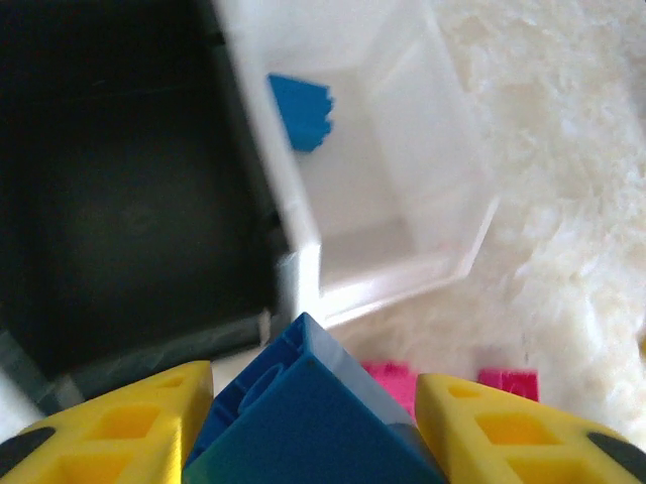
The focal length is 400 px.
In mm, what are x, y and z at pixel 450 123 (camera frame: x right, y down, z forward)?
(75, -68, 222)

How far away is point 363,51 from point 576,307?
10.21 inches

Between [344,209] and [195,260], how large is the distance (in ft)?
0.337

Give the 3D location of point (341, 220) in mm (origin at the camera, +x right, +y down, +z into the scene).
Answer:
(17, -17, 267)

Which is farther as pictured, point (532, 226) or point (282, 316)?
point (532, 226)

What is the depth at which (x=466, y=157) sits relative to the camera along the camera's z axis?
21.8 cm

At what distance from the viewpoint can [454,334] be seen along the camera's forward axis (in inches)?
10.98

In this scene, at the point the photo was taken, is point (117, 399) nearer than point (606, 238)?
Yes

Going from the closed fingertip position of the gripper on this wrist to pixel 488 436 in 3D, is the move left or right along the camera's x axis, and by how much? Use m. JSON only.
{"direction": "right", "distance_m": 0.027}

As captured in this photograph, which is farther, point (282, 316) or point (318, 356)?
point (282, 316)

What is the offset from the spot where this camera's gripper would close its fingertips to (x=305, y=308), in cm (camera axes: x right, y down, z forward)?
(-0.6, -0.3, 10.6)

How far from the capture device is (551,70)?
363 mm

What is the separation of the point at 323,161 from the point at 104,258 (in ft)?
0.485

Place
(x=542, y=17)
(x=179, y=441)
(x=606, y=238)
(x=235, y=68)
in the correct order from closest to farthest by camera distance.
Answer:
(x=179, y=441), (x=235, y=68), (x=606, y=238), (x=542, y=17)

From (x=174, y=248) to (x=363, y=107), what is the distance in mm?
167

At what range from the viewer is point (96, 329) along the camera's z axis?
8.28 inches

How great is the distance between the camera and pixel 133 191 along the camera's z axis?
0.229m

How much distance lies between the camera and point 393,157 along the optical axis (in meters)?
0.283

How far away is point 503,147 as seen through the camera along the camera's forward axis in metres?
0.326

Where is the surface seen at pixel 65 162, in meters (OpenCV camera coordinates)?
(-0.141, -0.046, 0.221)

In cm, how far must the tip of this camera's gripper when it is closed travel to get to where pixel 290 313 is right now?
10.4

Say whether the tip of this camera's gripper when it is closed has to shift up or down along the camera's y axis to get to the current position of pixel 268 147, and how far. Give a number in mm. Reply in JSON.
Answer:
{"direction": "up", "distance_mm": 78}

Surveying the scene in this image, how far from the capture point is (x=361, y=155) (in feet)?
0.923

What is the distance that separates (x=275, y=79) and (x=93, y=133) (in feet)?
0.362

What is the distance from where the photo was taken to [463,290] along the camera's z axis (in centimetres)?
28.8

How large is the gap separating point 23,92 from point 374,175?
0.695 ft

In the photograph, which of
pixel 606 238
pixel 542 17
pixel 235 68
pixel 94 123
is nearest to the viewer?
pixel 235 68
